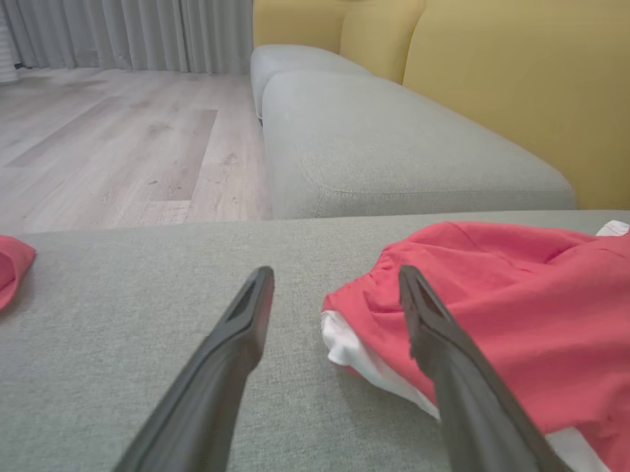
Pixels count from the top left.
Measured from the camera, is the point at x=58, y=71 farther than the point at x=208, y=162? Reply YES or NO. YES
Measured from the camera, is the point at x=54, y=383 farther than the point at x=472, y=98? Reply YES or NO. NO
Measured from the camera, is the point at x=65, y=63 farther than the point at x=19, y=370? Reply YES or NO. YES
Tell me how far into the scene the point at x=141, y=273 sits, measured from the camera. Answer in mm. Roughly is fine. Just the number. 253
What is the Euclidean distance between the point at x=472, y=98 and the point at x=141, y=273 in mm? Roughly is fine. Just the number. 1041
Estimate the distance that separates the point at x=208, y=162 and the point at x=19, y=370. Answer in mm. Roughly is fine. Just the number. 1283
